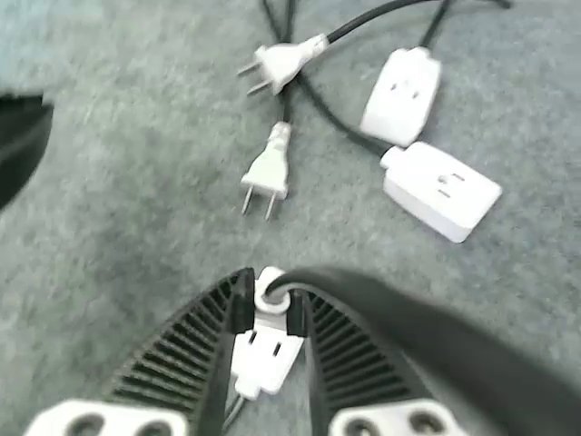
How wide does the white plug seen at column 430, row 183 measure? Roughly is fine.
Best guess: 34 mm.
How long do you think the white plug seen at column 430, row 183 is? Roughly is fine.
It's 57 mm long.
